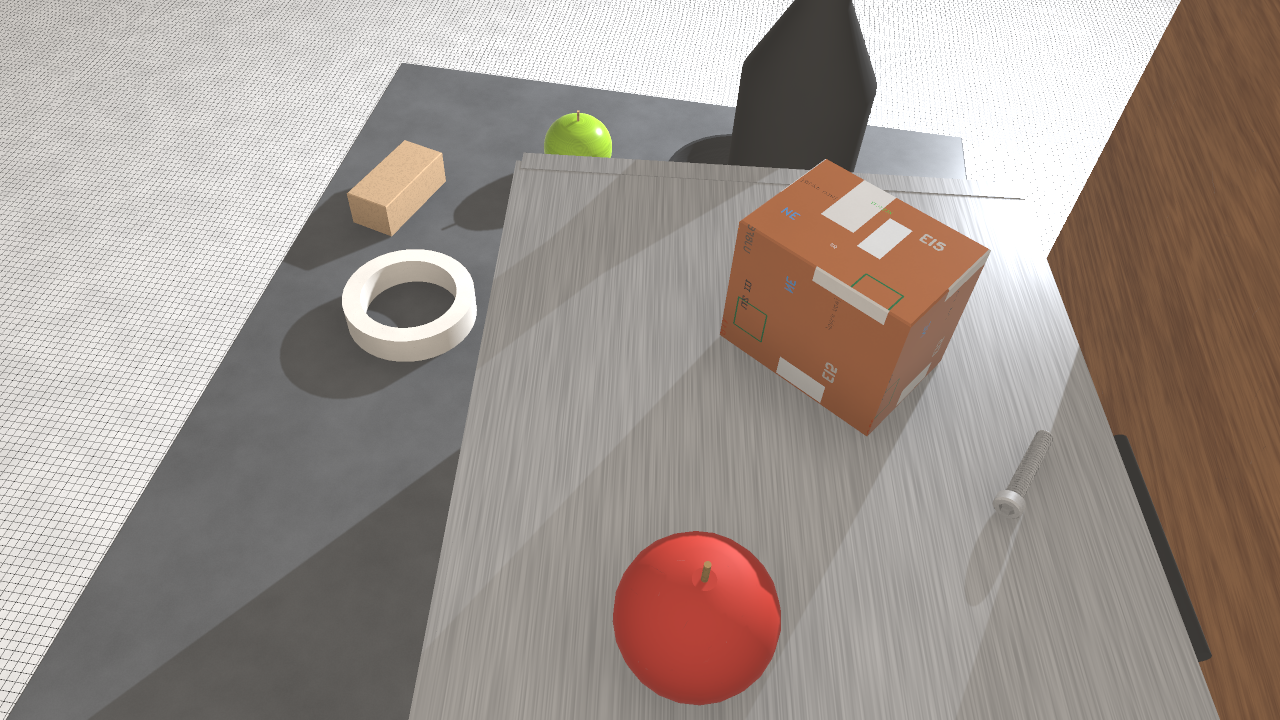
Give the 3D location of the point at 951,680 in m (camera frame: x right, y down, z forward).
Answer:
(0.117, 0.120, 0.347)

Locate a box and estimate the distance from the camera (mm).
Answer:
(847, 292), 378 mm

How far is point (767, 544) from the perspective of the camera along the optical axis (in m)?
0.381

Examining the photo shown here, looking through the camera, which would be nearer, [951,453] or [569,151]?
[951,453]

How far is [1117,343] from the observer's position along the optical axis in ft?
2.827

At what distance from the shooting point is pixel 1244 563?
0.622 m

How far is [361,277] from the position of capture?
2.468ft

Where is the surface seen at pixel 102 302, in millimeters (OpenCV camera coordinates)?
(-954, -102, 1641)

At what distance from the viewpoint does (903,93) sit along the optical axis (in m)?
2.211

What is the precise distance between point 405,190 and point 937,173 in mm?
516

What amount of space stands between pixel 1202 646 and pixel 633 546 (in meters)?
0.268

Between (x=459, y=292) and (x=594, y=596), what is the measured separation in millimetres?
431

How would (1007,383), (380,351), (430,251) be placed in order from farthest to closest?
(430,251), (380,351), (1007,383)

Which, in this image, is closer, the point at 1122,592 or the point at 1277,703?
the point at 1122,592

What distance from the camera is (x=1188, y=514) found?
2.294 ft

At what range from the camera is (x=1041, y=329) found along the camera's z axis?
471 millimetres

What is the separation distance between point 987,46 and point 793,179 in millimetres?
2120

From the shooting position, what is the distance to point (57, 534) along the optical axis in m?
1.342
